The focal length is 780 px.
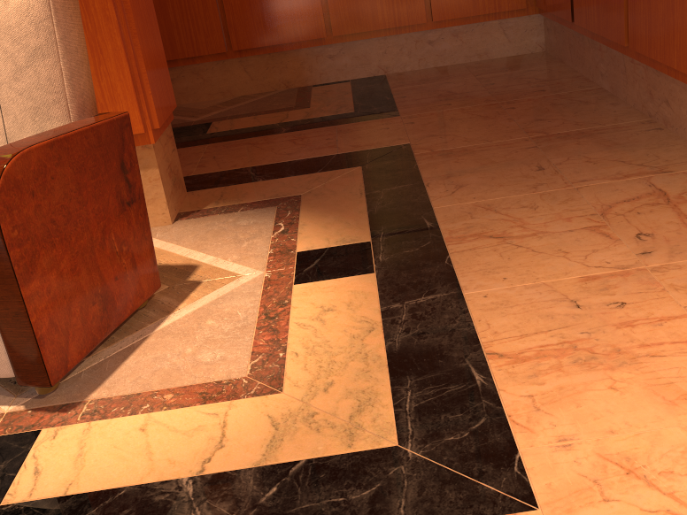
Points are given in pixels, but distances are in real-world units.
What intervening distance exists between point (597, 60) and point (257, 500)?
3.13 metres

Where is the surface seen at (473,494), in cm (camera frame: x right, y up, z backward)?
(23, -42, -144)

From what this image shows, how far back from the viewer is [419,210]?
2728 mm

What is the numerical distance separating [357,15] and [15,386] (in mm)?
3357

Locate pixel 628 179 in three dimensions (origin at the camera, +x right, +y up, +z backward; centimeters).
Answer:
(100, 27, -270)

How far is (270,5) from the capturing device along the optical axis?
4.70 metres

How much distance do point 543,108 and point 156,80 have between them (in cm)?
183

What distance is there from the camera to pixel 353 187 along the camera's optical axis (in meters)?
3.05

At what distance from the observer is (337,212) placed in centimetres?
282

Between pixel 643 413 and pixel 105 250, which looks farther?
pixel 105 250

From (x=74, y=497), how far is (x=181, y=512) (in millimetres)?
247

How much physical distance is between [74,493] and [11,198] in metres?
0.66

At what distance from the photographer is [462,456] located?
60.6 inches

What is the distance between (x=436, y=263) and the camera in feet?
7.62

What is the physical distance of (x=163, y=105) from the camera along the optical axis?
9.55 ft

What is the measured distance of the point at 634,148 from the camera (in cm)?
297

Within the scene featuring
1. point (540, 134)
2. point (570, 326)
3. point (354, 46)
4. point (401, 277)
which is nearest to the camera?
point (570, 326)

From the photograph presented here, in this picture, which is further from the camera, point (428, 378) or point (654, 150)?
point (654, 150)

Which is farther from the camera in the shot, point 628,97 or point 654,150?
point 628,97

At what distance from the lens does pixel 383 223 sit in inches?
105

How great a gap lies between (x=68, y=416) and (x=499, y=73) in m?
3.37

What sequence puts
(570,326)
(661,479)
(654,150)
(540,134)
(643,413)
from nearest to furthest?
(661,479) < (643,413) < (570,326) < (654,150) < (540,134)

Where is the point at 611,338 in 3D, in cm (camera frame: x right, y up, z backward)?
(62, -19, -182)
